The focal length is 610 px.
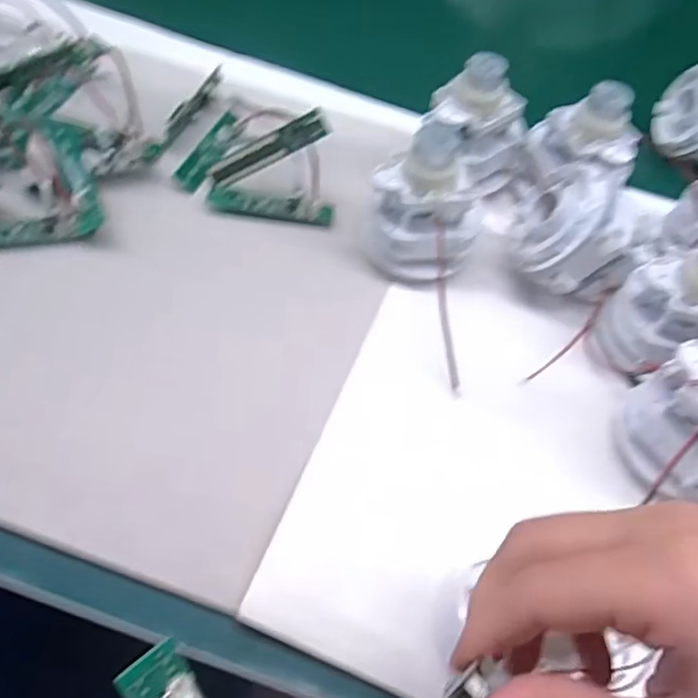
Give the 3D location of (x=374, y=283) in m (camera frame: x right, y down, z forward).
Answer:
(0.016, -0.041, 0.380)

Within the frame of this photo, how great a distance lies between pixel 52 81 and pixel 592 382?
0.429 m

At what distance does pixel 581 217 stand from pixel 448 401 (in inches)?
4.97

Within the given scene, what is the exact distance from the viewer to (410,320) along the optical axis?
36.6 centimetres

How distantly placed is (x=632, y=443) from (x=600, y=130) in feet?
0.633

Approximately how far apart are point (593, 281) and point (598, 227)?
41mm

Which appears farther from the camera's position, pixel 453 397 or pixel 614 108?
pixel 614 108

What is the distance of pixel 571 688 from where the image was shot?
6.15 inches

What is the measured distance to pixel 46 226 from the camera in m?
0.376

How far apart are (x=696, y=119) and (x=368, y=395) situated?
13.62 inches

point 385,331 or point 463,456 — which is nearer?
point 463,456

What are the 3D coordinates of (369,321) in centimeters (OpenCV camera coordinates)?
(1.2, -1.6, 36.5)

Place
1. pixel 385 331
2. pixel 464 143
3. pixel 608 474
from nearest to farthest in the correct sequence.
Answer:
pixel 608 474 → pixel 385 331 → pixel 464 143

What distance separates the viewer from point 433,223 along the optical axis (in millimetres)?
354

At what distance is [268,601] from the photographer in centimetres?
26.6

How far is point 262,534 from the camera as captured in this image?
286 millimetres

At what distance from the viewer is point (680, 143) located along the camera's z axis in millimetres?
470

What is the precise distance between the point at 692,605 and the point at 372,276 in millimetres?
274

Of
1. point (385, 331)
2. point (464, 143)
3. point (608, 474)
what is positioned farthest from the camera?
point (464, 143)

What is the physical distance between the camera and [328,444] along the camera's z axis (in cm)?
31.4

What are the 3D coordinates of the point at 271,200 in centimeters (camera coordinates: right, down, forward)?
(-5.1, -9.8, 40.1)

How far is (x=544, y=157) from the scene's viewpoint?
41.3 centimetres

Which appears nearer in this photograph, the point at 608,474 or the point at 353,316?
the point at 608,474
